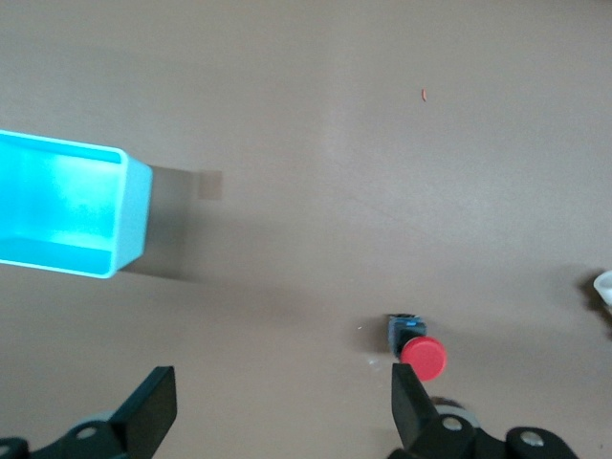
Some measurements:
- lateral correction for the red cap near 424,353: Right.
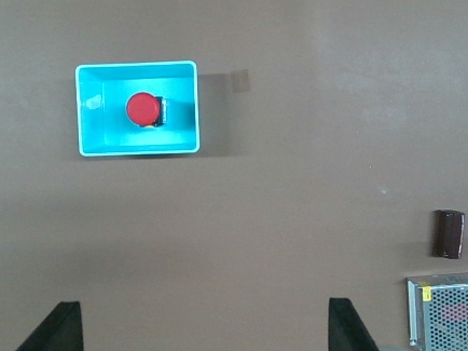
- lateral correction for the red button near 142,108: Left.
